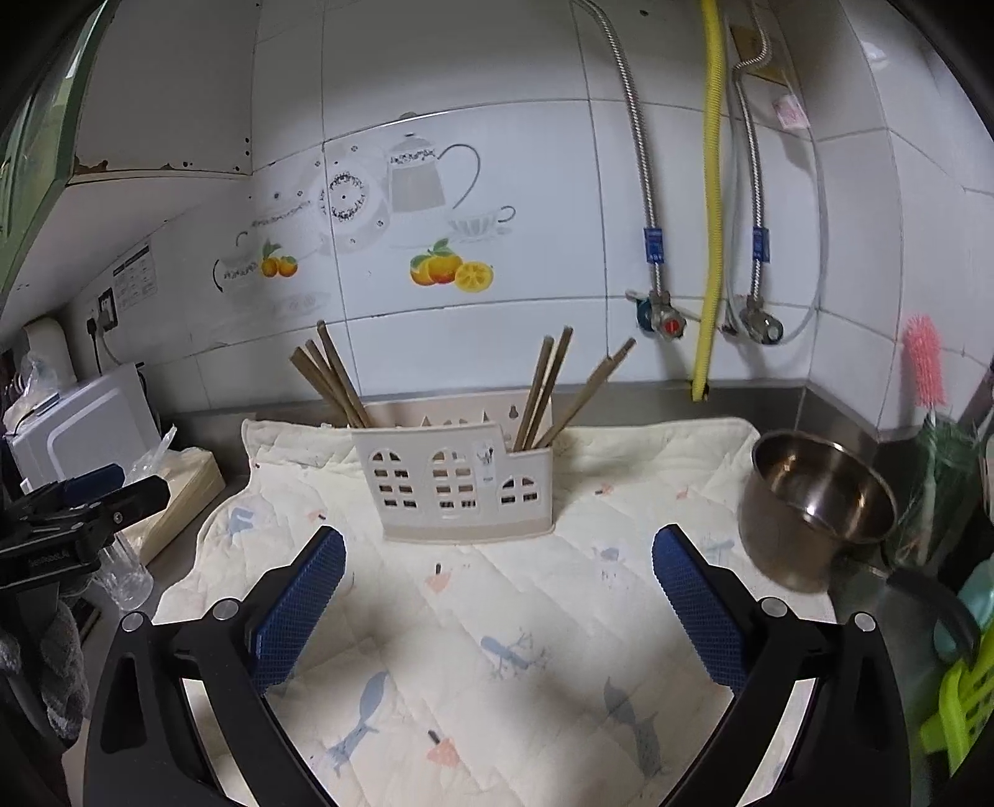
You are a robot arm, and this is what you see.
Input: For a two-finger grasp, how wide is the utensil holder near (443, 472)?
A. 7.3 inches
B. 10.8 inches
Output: A. 7.3 inches
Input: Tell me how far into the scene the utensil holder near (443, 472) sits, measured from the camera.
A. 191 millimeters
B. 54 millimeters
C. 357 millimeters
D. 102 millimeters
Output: C. 357 millimeters
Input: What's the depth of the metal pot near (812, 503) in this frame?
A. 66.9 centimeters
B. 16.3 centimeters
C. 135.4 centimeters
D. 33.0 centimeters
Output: D. 33.0 centimeters
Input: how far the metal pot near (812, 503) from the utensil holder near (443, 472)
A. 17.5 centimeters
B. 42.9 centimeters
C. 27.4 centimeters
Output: B. 42.9 centimeters
